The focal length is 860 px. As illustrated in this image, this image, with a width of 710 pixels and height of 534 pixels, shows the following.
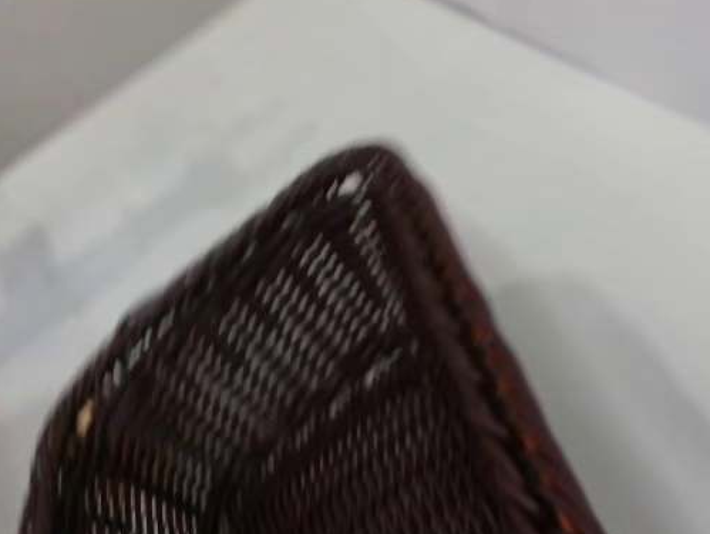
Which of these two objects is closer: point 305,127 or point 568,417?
point 568,417

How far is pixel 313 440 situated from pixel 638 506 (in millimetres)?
157

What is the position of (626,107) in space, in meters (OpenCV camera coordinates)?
(0.157, -0.092, 0.496)

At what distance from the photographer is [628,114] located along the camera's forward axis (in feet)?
1.61

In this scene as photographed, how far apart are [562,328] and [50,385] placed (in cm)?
32.8

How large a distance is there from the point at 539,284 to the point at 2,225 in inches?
19.31

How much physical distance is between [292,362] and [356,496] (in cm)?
8.5

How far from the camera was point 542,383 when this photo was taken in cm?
39.0

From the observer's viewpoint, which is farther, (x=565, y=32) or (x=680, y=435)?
(x=565, y=32)

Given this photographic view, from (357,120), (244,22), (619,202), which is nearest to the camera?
(619,202)

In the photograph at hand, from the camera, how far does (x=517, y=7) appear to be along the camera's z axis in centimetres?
55.0

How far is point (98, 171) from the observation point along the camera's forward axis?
2.388 feet

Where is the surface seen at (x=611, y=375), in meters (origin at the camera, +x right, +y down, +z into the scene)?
(0.113, 0.048, 0.378)

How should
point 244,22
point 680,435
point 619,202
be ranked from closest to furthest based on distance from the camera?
point 680,435 < point 619,202 < point 244,22

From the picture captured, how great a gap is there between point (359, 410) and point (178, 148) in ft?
1.16

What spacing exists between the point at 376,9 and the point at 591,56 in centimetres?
25.0

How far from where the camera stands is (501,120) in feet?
1.77

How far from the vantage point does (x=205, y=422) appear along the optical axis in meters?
0.43

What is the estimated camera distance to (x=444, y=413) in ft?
1.29

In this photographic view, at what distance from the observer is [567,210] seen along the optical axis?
1.509 feet

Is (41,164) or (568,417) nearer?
(568,417)

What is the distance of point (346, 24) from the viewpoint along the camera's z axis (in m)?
0.71

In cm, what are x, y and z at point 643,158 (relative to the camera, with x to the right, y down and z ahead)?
(15.6, -5.8, 46.2)
